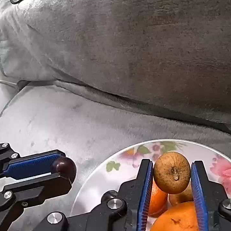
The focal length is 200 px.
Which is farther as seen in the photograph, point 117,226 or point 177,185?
point 177,185

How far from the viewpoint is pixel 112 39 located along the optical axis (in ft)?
0.52

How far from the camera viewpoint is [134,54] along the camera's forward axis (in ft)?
0.52

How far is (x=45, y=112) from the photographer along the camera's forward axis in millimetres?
369

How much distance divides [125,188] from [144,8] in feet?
0.36

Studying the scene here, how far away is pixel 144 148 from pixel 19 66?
0.37 m

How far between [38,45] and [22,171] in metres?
0.20

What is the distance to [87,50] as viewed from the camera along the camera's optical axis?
7.88 inches

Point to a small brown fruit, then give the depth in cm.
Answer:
[171, 177], 11.1 cm

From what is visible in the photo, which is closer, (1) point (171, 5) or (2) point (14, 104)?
(1) point (171, 5)

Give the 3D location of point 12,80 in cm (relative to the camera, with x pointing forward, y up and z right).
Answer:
(48.6, 9.3, -28.8)

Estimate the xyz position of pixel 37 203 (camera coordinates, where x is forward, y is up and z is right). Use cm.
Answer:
(12.6, -6.1, -6.0)

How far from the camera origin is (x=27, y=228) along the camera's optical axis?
0.24m

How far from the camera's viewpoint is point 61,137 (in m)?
0.30

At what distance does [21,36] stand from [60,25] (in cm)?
19.1

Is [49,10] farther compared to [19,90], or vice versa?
[19,90]

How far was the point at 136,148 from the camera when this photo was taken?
0.19 meters

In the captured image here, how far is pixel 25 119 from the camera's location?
39.4 centimetres
